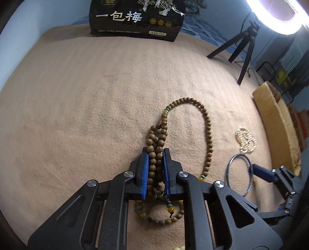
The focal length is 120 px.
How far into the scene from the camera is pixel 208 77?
223mm

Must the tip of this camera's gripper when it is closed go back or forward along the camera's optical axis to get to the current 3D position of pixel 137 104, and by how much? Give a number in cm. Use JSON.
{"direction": "forward", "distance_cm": 1.9}

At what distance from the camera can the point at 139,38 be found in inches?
9.53

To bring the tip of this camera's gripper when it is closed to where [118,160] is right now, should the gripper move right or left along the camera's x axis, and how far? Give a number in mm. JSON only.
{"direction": "left", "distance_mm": 36}

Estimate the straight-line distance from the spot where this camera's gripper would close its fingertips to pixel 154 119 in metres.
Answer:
0.040

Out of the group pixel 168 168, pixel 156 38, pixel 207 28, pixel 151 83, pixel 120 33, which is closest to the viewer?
pixel 168 168

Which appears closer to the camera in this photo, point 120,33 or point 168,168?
point 168,168

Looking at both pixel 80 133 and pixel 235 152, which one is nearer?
pixel 80 133

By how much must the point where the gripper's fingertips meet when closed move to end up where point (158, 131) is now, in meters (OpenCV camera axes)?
(0.004, -0.023, 0.007)

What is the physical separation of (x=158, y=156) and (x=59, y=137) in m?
0.116

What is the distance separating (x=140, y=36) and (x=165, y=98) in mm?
209

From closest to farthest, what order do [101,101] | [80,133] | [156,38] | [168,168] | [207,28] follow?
[168,168]
[80,133]
[101,101]
[156,38]
[207,28]

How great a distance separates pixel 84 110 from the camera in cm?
12.8

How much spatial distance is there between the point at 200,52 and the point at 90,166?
36.3cm

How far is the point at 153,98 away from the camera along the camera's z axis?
0.160 metres

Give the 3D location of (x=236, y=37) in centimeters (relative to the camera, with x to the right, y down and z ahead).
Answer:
(22.6, -23.2, 20.5)

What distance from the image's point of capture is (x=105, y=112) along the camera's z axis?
0.439 ft

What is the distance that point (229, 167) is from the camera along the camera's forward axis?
136 millimetres

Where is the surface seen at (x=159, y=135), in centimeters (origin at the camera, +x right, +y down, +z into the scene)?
(0.5, 1.6, 13.4)

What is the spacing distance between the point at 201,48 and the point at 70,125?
1.267ft

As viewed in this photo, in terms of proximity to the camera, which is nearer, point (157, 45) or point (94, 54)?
point (94, 54)

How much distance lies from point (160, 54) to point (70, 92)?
185 mm

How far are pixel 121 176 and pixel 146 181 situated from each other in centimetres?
1.8

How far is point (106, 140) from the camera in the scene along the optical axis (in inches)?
4.71

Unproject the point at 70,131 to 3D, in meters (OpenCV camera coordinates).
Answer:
(-0.098, 0.011, 0.112)

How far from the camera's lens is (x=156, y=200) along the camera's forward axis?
10.1cm

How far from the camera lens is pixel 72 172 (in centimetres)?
9.3
